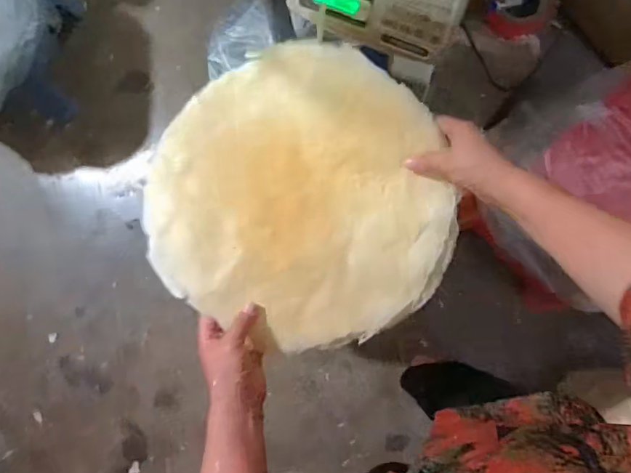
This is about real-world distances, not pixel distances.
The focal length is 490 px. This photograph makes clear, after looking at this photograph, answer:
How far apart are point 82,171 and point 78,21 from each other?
423mm

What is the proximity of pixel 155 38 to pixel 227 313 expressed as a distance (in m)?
1.10

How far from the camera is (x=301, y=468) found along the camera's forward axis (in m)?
1.31

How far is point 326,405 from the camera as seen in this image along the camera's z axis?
130.5 cm

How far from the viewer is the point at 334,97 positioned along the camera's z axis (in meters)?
0.60

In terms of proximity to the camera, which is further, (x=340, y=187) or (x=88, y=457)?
(x=88, y=457)

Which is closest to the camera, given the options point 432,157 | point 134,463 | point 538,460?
point 538,460

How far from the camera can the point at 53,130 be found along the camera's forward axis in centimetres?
136.1

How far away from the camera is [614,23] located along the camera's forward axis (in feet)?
3.24

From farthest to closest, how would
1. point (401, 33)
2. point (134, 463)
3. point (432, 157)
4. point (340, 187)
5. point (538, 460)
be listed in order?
1. point (134, 463)
2. point (401, 33)
3. point (340, 187)
4. point (432, 157)
5. point (538, 460)

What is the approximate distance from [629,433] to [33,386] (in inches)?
57.17

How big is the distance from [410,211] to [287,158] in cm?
16.7

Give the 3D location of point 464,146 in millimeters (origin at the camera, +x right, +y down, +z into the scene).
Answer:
(168, -101, 551)

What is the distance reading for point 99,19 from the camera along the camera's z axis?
1404 mm

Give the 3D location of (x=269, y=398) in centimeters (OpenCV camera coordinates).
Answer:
(-12.7, 44.6, 134.4)

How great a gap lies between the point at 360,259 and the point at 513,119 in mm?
601

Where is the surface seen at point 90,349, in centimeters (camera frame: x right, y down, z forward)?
(-61.4, 31.0, 133.7)

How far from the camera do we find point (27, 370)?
1.35 meters

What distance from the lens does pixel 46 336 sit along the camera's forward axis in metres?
1.34

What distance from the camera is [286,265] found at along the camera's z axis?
630 millimetres

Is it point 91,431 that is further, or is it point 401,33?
point 91,431

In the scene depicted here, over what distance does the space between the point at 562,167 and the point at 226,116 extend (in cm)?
56.6

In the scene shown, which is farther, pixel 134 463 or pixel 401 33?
pixel 134 463
